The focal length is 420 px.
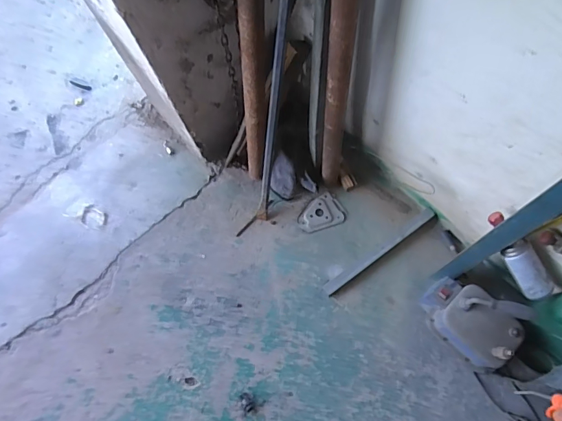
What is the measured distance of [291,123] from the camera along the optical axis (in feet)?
3.771

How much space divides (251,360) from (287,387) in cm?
11.4

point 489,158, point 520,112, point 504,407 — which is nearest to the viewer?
point 520,112

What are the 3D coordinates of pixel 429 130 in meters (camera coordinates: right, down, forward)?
(0.336, -0.181, 0.911)

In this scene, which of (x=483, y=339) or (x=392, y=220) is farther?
(x=392, y=220)

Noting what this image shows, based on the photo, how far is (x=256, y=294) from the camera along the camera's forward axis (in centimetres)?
113.6

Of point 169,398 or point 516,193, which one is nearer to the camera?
point 516,193

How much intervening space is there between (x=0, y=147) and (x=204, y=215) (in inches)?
27.62

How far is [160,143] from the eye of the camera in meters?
1.320

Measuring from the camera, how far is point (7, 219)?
50.54 inches

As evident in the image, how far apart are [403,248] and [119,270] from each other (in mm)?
782

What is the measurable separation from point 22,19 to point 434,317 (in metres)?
1.718

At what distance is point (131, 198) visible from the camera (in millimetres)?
1259

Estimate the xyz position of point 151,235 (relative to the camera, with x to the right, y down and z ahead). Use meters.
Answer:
(-0.360, 0.072, 1.220)

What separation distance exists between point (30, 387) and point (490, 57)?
4.191 feet

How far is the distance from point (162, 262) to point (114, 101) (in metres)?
0.576

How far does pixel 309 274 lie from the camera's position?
115.3 cm

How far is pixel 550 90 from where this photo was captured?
0.599 m

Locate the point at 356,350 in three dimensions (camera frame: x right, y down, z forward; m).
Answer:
(0.201, 0.371, 1.078)

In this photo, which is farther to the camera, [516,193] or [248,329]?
[248,329]

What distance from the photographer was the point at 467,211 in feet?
3.364

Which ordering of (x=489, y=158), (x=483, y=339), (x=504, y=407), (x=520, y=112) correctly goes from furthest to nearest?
(x=504, y=407) → (x=483, y=339) → (x=489, y=158) → (x=520, y=112)

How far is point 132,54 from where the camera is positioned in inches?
38.13
